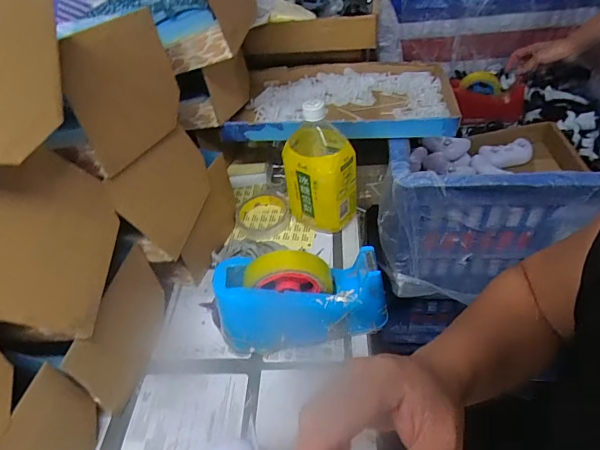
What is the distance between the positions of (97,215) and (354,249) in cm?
36.7

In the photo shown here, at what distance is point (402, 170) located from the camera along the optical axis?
22.00 inches

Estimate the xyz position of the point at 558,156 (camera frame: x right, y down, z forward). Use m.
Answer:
(0.624, -0.165, 0.960)

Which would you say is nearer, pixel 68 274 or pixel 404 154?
pixel 68 274

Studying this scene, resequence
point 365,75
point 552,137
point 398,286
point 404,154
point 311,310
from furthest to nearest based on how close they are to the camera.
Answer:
point 552,137 > point 365,75 > point 398,286 > point 404,154 > point 311,310

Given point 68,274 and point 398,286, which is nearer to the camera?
point 68,274

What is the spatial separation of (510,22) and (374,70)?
0.713 m

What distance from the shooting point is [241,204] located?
2.266 ft

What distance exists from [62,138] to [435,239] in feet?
1.704

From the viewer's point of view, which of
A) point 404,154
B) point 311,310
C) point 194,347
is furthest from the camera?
point 404,154

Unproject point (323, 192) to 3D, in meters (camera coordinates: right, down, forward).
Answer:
(0.033, -0.046, 0.557)

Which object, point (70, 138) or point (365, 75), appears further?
point (365, 75)

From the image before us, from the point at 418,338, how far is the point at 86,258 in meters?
0.670

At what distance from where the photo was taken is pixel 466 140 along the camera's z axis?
3.005 feet

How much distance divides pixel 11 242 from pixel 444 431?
1.151 ft

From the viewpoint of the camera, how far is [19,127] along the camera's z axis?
292 mm

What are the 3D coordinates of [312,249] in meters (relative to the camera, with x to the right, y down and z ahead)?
(0.019, 0.037, 0.611)

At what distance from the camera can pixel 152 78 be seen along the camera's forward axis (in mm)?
449

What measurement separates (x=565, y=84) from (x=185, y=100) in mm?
1120

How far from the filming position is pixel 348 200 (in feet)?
1.912

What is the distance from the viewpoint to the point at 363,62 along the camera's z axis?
71.7cm

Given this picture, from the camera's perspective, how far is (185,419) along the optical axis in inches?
17.69

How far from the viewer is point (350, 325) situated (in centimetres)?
48.1
